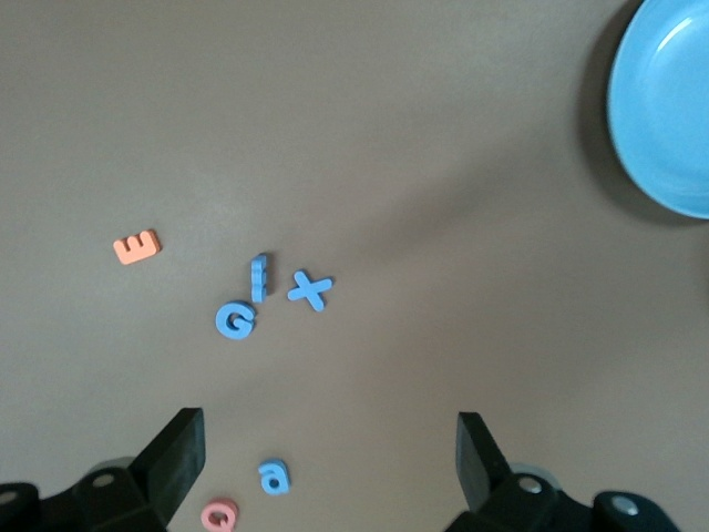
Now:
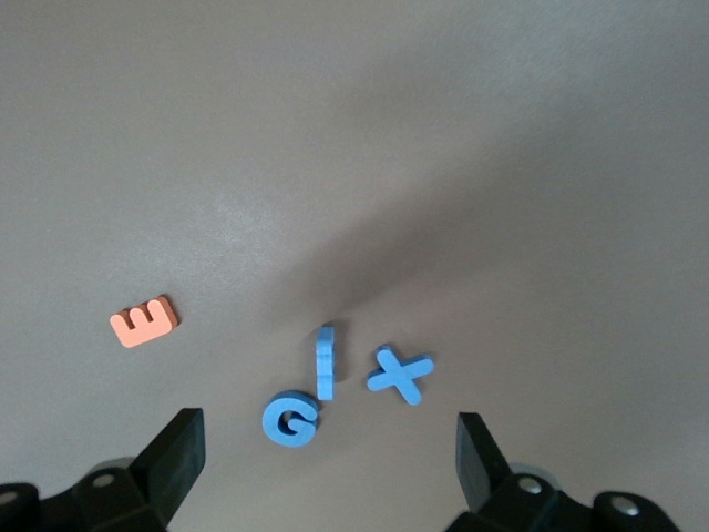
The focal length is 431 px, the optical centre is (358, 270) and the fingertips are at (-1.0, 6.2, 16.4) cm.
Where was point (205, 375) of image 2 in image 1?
[177, 286]
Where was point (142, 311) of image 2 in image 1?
[136, 239]
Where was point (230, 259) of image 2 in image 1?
[198, 208]
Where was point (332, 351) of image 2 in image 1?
[264, 272]
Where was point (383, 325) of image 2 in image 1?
[300, 256]
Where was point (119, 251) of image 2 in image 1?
[120, 196]
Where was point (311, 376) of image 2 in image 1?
[249, 287]
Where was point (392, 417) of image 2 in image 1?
[304, 319]
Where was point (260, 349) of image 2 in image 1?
[216, 270]
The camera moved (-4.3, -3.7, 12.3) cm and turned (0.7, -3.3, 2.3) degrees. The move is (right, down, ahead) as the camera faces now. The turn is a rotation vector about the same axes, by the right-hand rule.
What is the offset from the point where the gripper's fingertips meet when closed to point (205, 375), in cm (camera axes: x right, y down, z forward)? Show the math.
Same point in image 1: (177, 286)
Lens distortion: small
Corrected for the turn = (177, 286) rotated by (-0.7, 3.3, -2.3) degrees = (206, 297)
Parallax in y = 297 − 375 = -78 px
Pixels from centre = 297 − 270 = 27 px
Depth = (focal length × move down − pixels from centre × move ahead) / parallax = (431 × (-3.7) − 27 × 12.3) / (-78) = (-1594.7 − 332.1) / (-78) = -1926.8 / (-78) = 24.7 cm
Right of the camera = (x − centre x) × depth / focal length = (205 − 358) × 24.7 / 431 = -8.8 cm
Down from the camera = (y − centre y) × depth / focal length = (375 − 270) × 24.7 / 431 = 6.0 cm
From the fingertips = (right, down, depth) − fingertips = (-8.8, 6.0, 24.7) − (-1.0, 6.2, 16.4) = (-7.8, -0.2, 8.3) cm
Between the fingers? no
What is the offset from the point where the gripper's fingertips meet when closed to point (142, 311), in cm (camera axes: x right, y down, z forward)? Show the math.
Same point in image 1: (136, 239)
Lens distortion: small
Corrected for the turn = (136, 239) rotated by (-0.7, 3.3, -2.3) degrees = (166, 253)
Parallax in y = 253 − 311 = -58 px
Pixels from centre = 253 − 270 = -17 px
Depth = (focal length × move down − pixels from centre × move ahead) / parallax = (431 × (-3.7) − (-17) × 12.3) / (-58) = (-1594.7 − (-209.1)) / (-58) = -1385.6 / (-58) = 23.9 cm
Right of the camera = (x − centre x) × depth / focal length = (142 − 358) × 23.9 / 431 = -12.0 cm
Down from the camera = (y − centre y) × depth / focal length = (311 − 270) × 23.9 / 431 = 2.3 cm
From the fingertips = (right, down, depth) − fingertips = (-12.0, 2.3, 23.9) − (-1.0, 6.2, 16.4) = (-11.0, -3.9, 7.5) cm
Between the fingers? no
